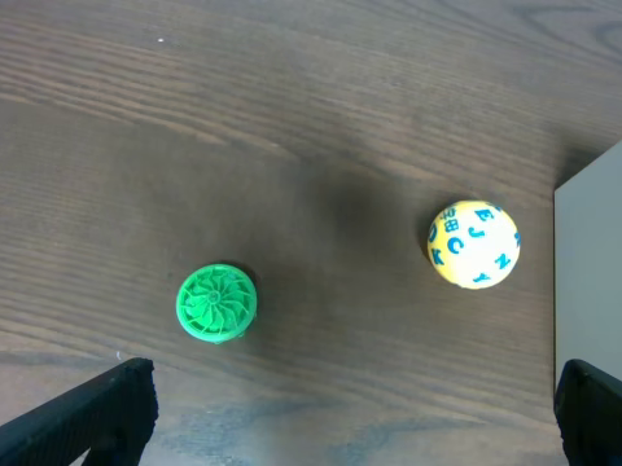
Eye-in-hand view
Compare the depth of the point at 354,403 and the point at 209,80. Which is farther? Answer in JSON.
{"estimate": "point at 209,80"}
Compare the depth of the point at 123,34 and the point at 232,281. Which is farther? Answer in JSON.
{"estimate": "point at 123,34"}
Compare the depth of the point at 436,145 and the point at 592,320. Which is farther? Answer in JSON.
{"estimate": "point at 436,145"}
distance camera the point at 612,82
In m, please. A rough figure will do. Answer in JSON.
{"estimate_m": 0.42}
